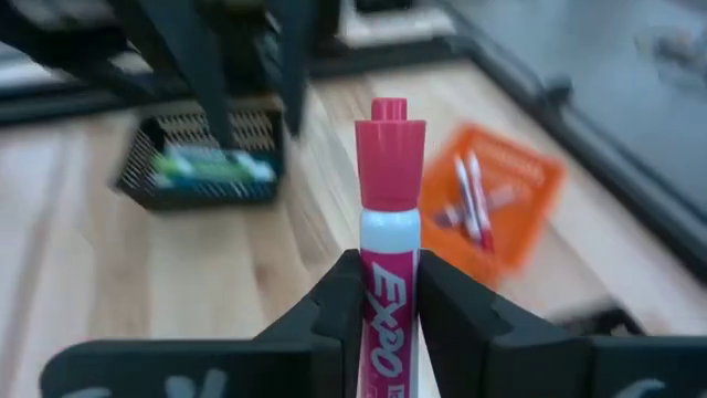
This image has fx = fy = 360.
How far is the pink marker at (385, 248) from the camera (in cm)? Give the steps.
Real size ≈ 1.5 cm
Opposite edges: (361, 248), (419, 248)
Size in the image = 419 − 361 = 58 px
Distance = focal length × real size ÷ size in the image = 360 × 1.5 ÷ 58 = 9.3 cm
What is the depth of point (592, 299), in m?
0.324
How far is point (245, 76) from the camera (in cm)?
48.6
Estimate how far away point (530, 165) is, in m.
0.373
